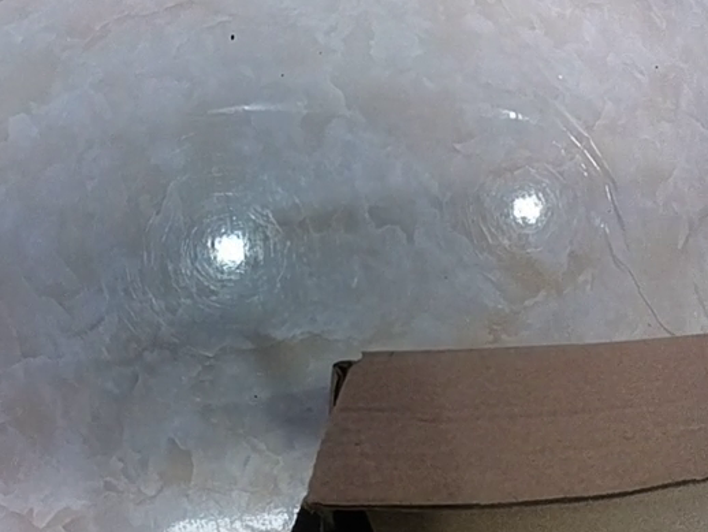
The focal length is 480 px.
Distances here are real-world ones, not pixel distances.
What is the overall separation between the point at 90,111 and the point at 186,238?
0.265ft

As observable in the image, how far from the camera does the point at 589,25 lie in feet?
0.812

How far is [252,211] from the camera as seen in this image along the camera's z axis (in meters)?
0.200

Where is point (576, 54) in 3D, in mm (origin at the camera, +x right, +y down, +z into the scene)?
(129, -122, 241)

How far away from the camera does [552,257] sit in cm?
21.9

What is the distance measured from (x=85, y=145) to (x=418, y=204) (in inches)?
6.10

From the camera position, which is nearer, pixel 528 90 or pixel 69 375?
pixel 69 375

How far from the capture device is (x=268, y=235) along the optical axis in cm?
20.0

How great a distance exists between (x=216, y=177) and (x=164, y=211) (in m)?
0.027

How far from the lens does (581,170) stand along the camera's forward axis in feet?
0.751

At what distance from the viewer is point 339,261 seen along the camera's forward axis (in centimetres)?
20.3

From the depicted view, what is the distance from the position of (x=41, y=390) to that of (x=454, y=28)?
0.266m

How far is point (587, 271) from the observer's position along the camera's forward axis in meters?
0.221

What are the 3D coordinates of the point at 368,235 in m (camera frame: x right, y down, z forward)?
(0.006, -0.013, 0.206)

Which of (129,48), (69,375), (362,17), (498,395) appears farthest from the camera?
(362,17)

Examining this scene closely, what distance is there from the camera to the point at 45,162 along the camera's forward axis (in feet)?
0.620

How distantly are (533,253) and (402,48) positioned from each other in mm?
118

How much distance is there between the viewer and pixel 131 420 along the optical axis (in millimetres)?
180

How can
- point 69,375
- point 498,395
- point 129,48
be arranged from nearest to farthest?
point 498,395
point 69,375
point 129,48

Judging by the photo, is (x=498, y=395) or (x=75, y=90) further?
(x=75, y=90)

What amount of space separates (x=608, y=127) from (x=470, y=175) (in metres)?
0.096

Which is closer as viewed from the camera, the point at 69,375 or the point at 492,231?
the point at 69,375

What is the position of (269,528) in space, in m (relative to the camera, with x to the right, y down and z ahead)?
(-0.034, 0.111, 0.182)
